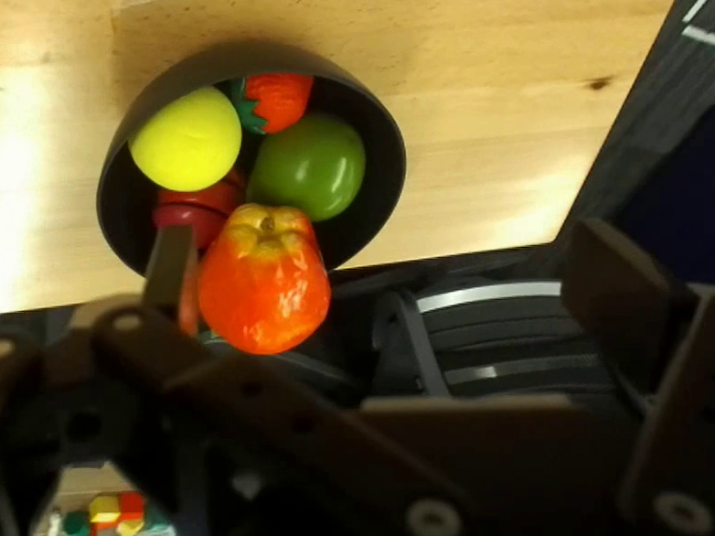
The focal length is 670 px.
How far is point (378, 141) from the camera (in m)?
0.384
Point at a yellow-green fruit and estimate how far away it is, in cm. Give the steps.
Pixel: (187, 139)
Edge pixels: (146, 175), (236, 112)
Size in the image = sqrt((236 - 146)^2 + (175 - 112)^2) = 110 px
Real size: about 5.7 cm
Distance = focal length * real size / size in the image = 670 * 5.7 / 110 = 34.7 cm
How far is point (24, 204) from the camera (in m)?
0.426
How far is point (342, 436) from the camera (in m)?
0.080
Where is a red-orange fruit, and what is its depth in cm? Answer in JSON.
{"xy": [263, 292], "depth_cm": 35.1}
